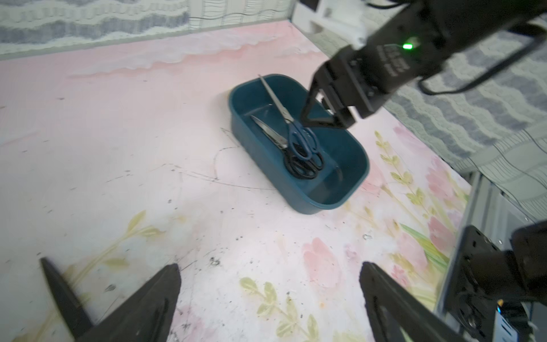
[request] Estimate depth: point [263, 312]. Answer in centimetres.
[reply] Point [263, 312] sits about 23.6 centimetres away.
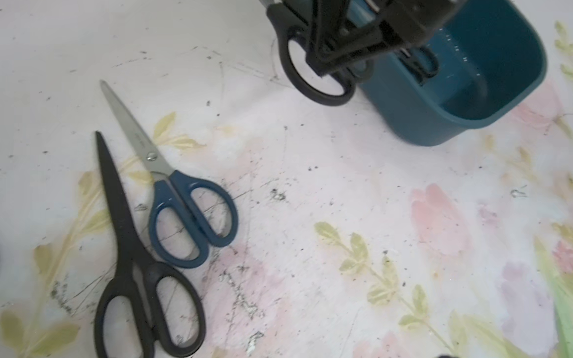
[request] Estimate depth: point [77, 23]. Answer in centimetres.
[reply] Point [77, 23] sits about 29.8 centimetres away.
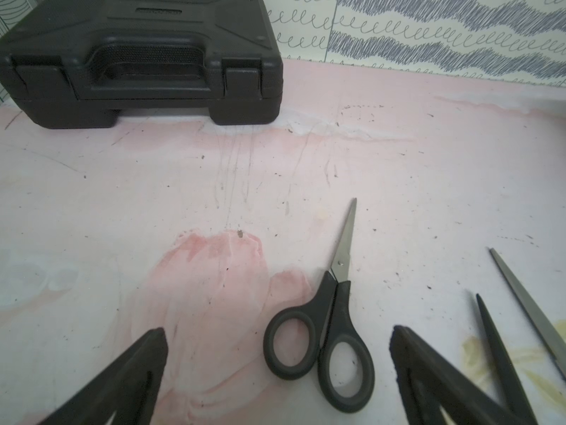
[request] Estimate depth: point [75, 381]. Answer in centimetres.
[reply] Point [75, 381] sits about 12.6 centimetres away.
